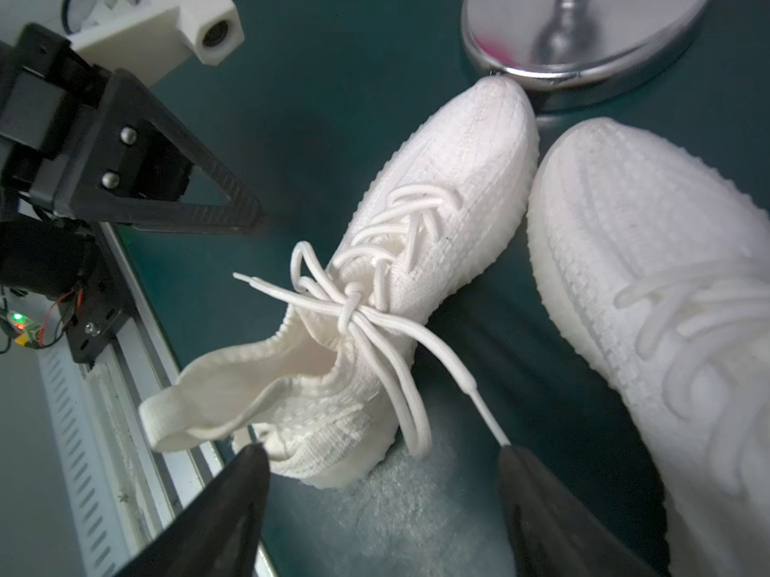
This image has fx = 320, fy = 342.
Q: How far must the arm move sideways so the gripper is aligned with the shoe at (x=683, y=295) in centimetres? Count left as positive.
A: -11.2
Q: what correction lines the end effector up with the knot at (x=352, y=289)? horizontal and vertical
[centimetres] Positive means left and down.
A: [+1.1, -1.8]
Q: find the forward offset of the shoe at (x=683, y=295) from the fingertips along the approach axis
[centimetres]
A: 4.2
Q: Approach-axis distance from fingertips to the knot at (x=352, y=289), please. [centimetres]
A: 7.0
